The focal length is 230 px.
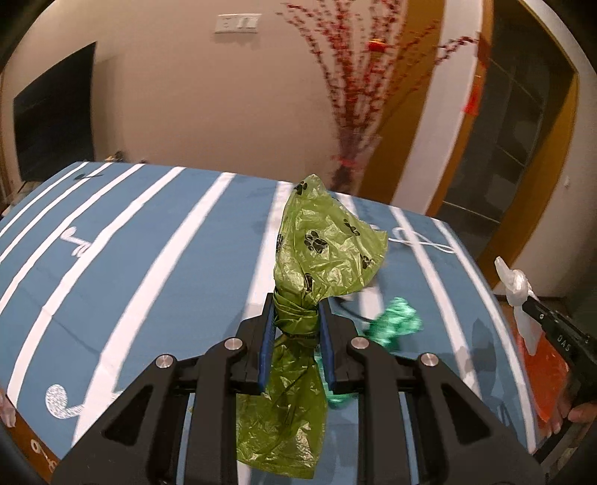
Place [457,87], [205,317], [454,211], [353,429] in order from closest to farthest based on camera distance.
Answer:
[353,429] < [205,317] < [457,87] < [454,211]

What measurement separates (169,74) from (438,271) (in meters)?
1.113

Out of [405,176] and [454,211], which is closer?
[405,176]

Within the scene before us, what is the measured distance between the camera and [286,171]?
0.923 metres

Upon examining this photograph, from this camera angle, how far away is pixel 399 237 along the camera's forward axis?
41.4cm

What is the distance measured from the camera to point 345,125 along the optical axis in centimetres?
49.5

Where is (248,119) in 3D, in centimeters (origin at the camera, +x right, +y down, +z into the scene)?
(-19.4, -47.8, 79.0)

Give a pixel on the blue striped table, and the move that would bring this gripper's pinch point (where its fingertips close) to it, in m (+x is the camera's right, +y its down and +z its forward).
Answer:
[157, 269], offset (-0.174, -0.002, 0.115)

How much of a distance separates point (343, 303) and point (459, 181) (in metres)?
1.399

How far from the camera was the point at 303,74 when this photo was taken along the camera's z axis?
2.226 feet

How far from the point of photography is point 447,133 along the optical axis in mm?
740

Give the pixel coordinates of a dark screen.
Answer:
(52, 112)

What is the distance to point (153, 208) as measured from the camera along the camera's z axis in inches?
13.41

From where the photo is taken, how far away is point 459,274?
359 mm

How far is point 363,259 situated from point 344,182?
48.6cm

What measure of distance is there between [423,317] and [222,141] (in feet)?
2.982

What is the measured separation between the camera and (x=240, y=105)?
75.6cm

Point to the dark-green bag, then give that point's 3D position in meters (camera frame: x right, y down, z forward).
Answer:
(396,321), at (0.104, 0.083, 0.218)

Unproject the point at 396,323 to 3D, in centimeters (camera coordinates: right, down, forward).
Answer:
(10.4, 8.5, 21.5)

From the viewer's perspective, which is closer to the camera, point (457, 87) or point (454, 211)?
point (457, 87)
